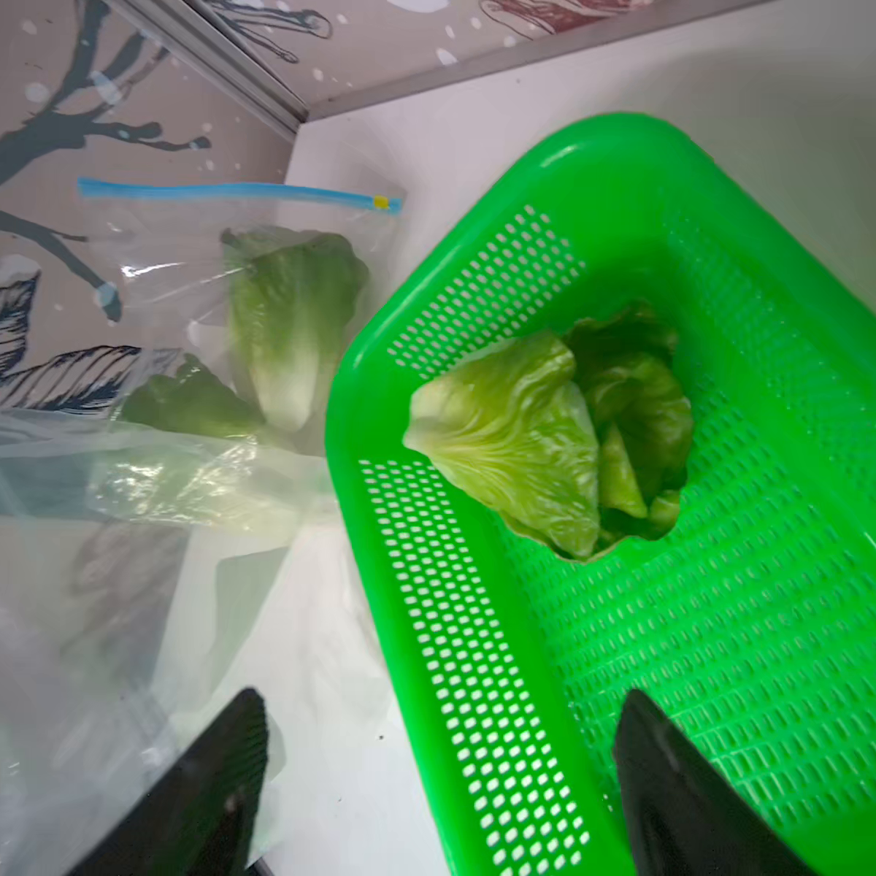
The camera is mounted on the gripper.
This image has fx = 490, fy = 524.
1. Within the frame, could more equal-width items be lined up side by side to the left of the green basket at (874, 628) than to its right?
yes
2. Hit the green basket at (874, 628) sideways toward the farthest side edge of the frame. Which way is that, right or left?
left
